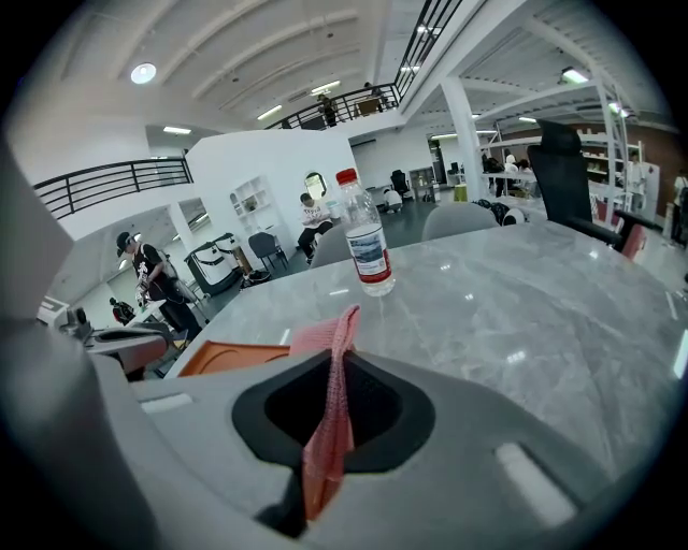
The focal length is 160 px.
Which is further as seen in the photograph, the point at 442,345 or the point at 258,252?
the point at 258,252

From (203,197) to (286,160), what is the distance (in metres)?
2.206

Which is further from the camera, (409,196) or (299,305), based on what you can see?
(409,196)

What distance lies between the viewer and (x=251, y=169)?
9.140ft

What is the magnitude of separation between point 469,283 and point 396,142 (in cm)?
527.5

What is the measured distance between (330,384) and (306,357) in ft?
0.079

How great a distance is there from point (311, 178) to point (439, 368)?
343.3cm

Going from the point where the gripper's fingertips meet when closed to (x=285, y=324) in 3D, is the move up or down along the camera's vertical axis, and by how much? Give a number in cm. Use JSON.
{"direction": "down", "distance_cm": 6.0}

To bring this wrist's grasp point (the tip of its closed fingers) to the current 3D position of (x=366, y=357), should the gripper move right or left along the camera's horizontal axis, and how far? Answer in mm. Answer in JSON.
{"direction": "right", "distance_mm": 23}

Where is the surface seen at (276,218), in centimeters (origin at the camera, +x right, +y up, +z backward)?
(-136.2, 111.7, -325.7)

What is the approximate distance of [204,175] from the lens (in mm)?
2752

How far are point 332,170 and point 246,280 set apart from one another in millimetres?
2643

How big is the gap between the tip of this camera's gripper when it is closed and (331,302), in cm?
23.3

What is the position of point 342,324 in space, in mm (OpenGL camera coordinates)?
(1, -37, -109)

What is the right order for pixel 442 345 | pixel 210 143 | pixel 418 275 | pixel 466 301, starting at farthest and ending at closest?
pixel 210 143 > pixel 418 275 > pixel 466 301 > pixel 442 345

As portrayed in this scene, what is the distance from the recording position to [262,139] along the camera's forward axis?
2534 millimetres

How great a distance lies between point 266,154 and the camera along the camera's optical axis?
2671mm

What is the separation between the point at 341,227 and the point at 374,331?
53.6 centimetres

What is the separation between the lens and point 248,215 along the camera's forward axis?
3216mm

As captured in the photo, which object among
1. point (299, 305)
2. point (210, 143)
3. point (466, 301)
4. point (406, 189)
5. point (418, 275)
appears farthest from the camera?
point (406, 189)

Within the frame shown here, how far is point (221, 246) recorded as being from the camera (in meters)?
3.092

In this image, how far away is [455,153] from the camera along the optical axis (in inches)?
137.13

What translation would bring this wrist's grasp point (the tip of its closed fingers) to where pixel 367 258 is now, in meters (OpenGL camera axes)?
(0.050, 0.073, -0.157)

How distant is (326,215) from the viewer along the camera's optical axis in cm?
264.2

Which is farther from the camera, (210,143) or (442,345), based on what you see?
(210,143)

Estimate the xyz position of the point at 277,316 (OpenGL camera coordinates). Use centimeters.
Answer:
(-14.6, -10.6, -35.6)

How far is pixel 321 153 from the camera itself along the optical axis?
8.831 ft
